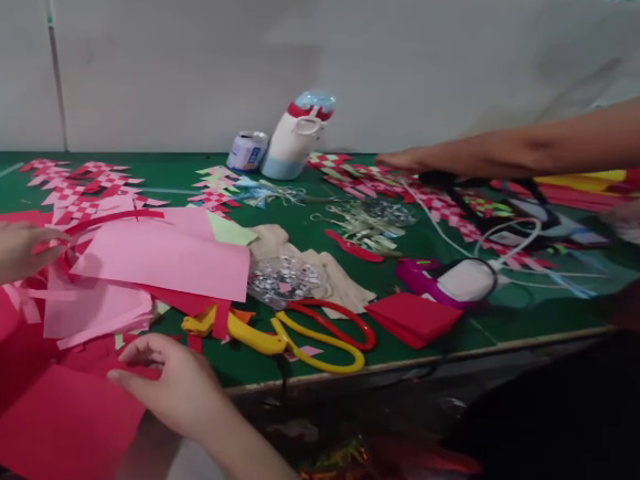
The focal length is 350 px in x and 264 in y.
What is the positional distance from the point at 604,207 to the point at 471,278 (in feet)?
2.058

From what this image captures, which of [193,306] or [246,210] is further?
[246,210]

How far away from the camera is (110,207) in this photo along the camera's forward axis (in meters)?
0.467

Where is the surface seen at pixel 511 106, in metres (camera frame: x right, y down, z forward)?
(0.376, -0.384, 0.981)

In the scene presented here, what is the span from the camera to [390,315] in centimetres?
48.4

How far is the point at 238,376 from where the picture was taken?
357 millimetres

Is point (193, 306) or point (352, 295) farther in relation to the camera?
point (352, 295)

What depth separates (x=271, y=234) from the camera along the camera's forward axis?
0.557 meters

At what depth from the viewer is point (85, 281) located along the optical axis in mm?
354

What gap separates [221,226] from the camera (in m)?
0.521

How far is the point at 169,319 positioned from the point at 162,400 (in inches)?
5.28

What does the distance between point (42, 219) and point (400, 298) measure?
0.502 m

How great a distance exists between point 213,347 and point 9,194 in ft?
1.389

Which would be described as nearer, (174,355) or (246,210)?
(174,355)

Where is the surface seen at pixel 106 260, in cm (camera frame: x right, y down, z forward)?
(-24.9, 3.7, 37.9)

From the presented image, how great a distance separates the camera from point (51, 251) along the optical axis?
30.0 centimetres

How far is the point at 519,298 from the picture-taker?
652 mm

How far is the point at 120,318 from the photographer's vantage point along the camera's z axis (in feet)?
1.098

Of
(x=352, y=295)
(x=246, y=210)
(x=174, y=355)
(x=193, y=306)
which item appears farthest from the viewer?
(x=246, y=210)

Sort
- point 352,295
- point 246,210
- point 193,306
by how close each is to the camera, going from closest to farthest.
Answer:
point 193,306
point 352,295
point 246,210

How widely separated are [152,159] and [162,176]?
87mm

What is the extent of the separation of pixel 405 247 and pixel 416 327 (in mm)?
223

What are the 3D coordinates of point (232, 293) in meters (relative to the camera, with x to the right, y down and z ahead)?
(-0.094, 0.083, 0.405)
